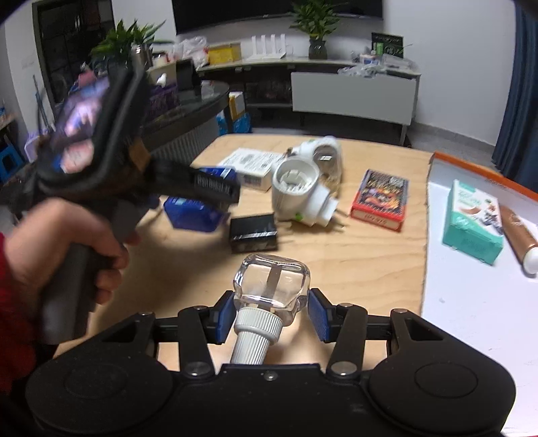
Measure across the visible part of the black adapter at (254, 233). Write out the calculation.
Actual span ≈ 4.5 cm
Endpoints: (228, 235), (277, 232)
Span in the image = √((277 − 228)² + (235 − 232)²) = 49 px
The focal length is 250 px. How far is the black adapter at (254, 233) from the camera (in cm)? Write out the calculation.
Distance = focal length × actual span ÷ span in the image = 250 × 4.5 ÷ 49 = 23.0 cm
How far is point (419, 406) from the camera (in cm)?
3.8
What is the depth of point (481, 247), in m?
0.187
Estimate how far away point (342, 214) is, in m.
0.267
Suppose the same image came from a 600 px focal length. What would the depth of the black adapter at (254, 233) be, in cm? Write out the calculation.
Distance = focal length × actual span ÷ span in the image = 600 × 4.5 ÷ 49 = 55.1 cm
